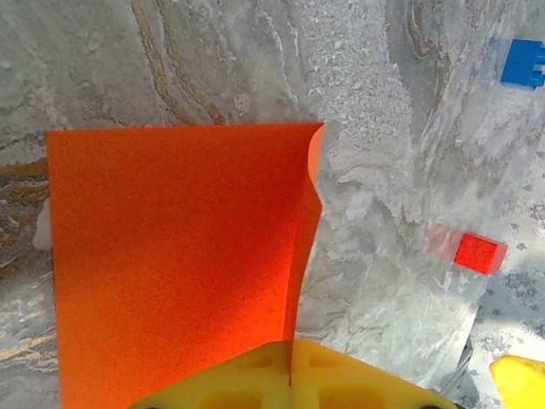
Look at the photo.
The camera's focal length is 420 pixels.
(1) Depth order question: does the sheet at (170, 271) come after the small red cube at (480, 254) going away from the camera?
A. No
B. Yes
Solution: A
